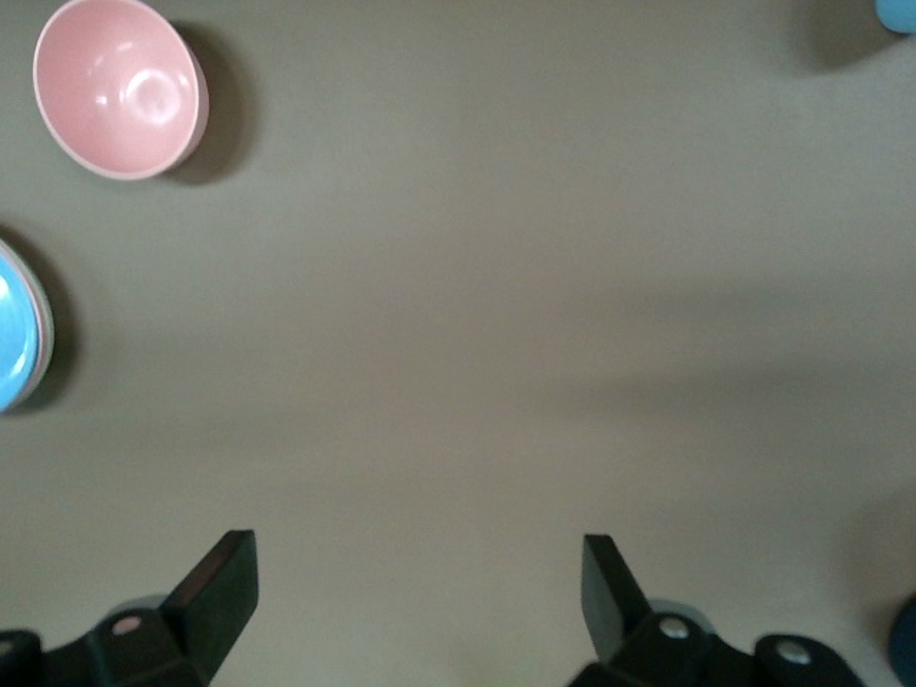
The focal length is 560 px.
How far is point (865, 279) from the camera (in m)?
0.483
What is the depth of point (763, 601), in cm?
57.0
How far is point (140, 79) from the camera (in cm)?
47.9
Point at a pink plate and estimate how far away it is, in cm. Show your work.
Location: (122, 99)
Edge pixels: (35, 90), (206, 90)
Apparent span = 206 − 35 = 171 px
Physical span ≈ 14.3 cm
Depth = focal length × physical span / apparent span = 560 × 14.3 / 171 = 46.8 cm
